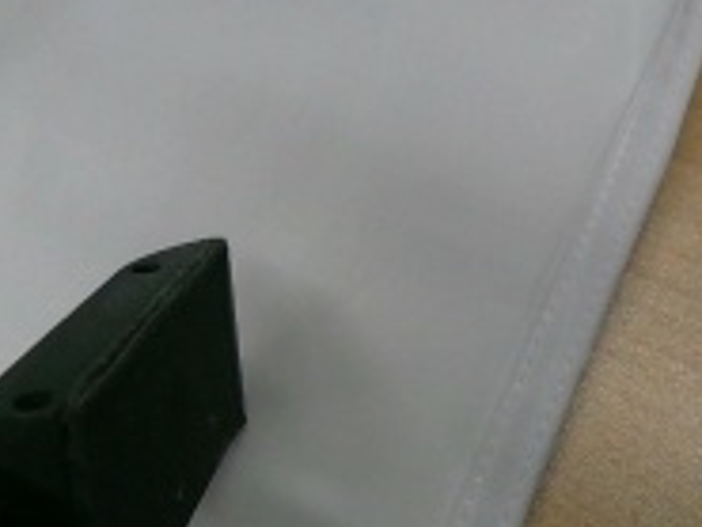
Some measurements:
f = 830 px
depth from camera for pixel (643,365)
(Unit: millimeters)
Roughly 104mm.
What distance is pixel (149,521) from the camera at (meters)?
Roughly 0.074m.
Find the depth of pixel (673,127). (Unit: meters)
Roughly 0.115m.
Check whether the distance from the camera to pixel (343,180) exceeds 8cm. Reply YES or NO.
YES.
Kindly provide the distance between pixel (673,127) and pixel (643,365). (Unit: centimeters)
Roughly 3.7cm.
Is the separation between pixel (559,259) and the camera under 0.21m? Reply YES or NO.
YES.
